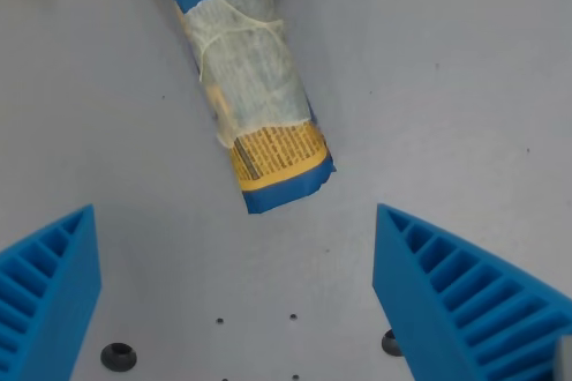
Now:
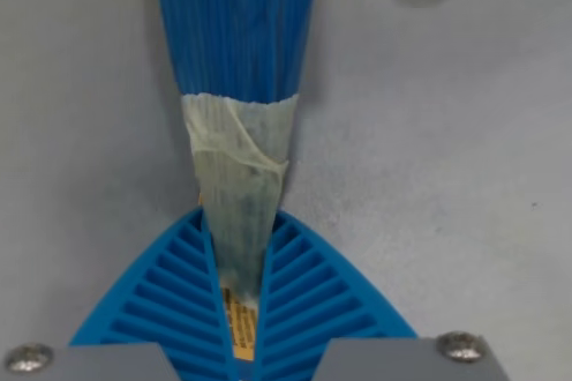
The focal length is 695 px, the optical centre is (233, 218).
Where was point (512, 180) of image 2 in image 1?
[421, 46]
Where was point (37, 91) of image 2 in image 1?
[74, 13]
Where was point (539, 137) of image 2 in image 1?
[436, 11]
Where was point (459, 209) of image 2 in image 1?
[386, 73]
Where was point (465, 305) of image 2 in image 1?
[401, 149]
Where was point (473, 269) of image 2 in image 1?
[403, 120]
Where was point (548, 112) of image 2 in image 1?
out of view
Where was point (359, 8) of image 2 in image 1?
out of view
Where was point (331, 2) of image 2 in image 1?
out of view
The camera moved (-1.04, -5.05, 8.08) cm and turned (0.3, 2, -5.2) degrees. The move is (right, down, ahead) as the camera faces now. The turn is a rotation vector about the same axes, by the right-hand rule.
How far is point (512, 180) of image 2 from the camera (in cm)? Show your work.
In image 1: (421, 46)
Lens distortion: small
Without the rotation = (421, 46) rotated by (-0.3, -2, 5.2) degrees = (409, 68)
Parallax in y = 68 - 180 = -112 px
Pixels from centre = 68 - 218 = -150 px
Depth = (focal length * move down - pixels from centre * move ahead) / parallax = (695 * (-5.05) - (-150) * 8.08) / (-112) = (-3509.75 - (-1212)) / (-112) = -2297.75 / (-112) = 20.5 cm
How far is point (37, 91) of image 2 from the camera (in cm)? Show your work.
In image 1: (74, 13)
Lens distortion: small
Without the rotation = (74, 13) rotated by (-0.3, -2, 5.2) degrees = (68, 1)
Parallax in y = 1 - 91 = -90 px
Pixels from centre = 1 - 218 = -217 px
Depth = (focal length * move down - pixels from centre * move ahead) / parallax = (695 * (-5.05) - (-217) * 8.08) / (-90) = (-3509.75 - (-1753.36)) / (-90) = -1756.39 / (-90) = 19.5 cm
